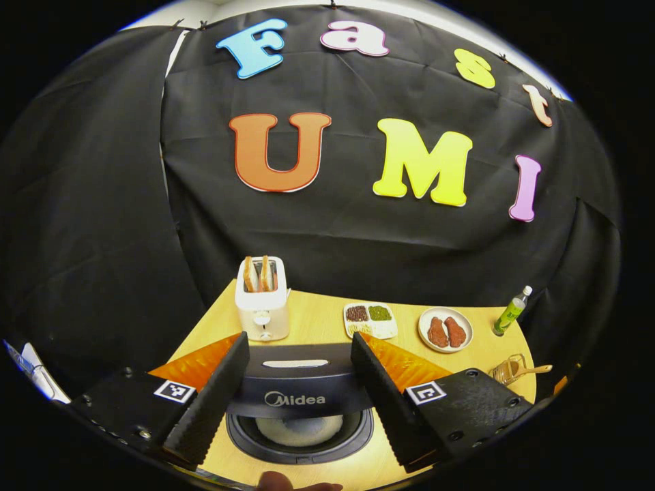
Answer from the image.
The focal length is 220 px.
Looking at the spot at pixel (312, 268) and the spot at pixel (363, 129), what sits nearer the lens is the spot at pixel (363, 129).
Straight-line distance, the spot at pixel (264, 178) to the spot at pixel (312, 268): 381 mm.
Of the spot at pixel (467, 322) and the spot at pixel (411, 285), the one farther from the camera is the spot at pixel (411, 285).
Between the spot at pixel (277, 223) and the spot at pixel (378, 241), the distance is 338 mm.
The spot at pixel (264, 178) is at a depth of 638 mm.
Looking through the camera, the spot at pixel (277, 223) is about 692 mm away.
